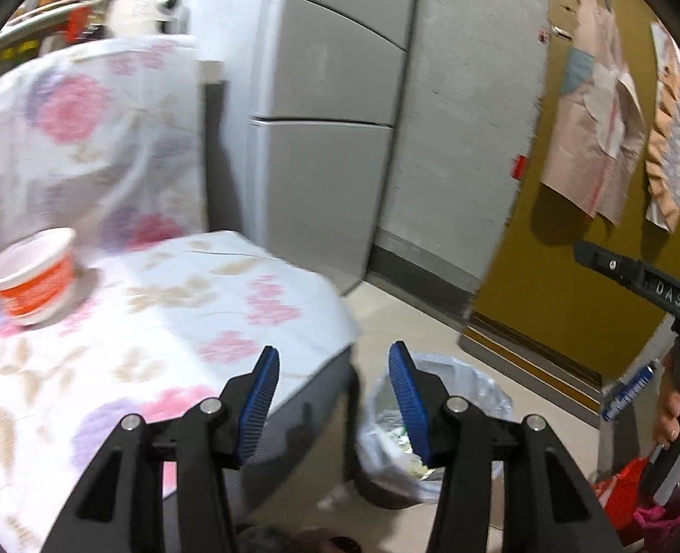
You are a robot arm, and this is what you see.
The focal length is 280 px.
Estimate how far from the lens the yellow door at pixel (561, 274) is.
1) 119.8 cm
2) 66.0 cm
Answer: 2
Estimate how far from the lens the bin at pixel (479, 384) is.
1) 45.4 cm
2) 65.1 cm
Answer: 1
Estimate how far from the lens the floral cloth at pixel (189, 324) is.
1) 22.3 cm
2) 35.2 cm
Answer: 1
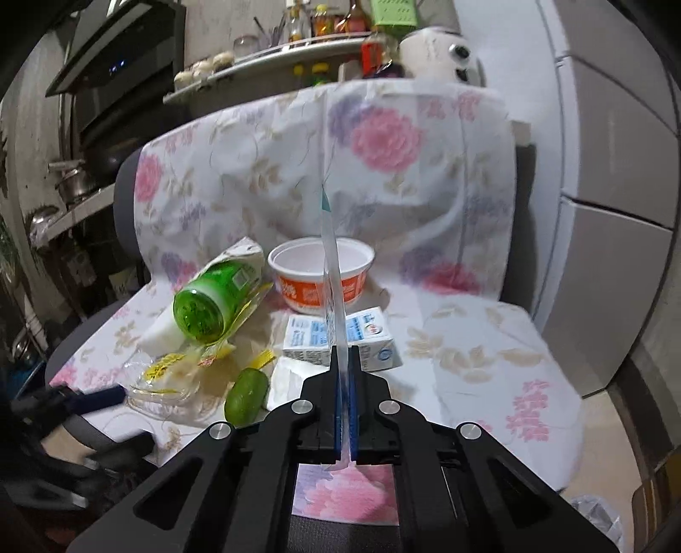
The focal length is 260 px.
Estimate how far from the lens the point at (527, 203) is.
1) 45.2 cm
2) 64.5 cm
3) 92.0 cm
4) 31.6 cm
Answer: 1
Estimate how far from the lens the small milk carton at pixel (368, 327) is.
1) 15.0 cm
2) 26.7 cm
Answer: 2
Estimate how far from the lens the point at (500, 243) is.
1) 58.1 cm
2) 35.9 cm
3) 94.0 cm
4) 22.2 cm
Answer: 2
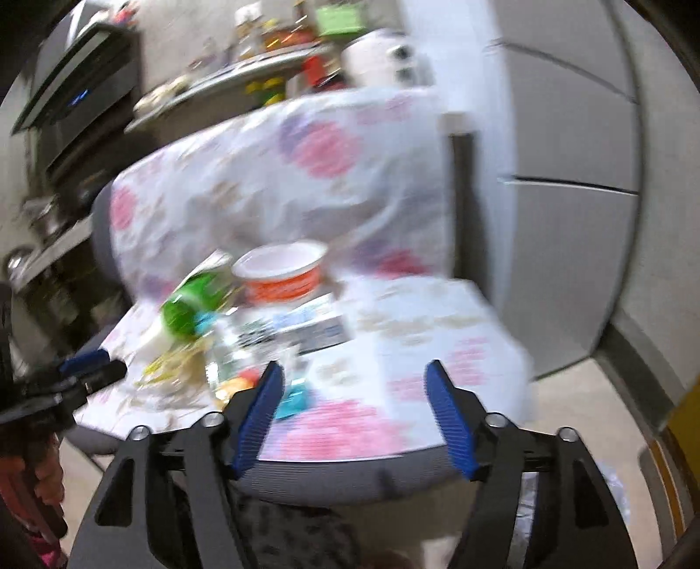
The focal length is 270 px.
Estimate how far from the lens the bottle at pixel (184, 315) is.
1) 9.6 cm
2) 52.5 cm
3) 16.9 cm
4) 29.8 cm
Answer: 4
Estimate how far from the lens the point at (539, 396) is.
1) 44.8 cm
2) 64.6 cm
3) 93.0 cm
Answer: 2
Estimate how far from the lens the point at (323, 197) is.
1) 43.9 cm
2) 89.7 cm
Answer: 1
